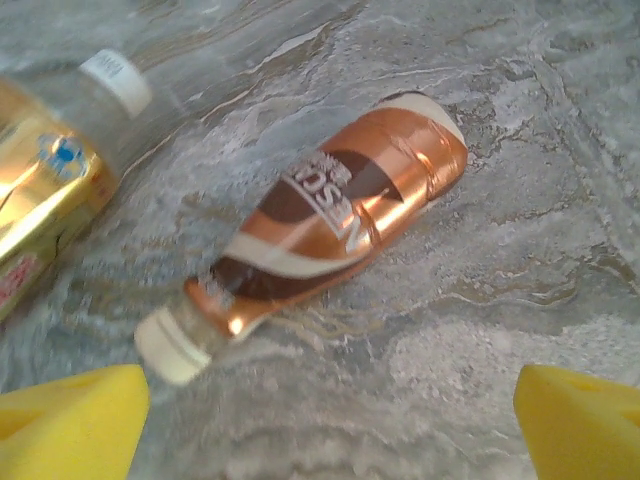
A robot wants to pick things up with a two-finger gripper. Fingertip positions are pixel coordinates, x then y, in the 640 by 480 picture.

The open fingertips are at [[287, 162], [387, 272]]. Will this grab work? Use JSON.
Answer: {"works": true}

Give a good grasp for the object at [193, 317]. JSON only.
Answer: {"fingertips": [[253, 183], [358, 305]]}

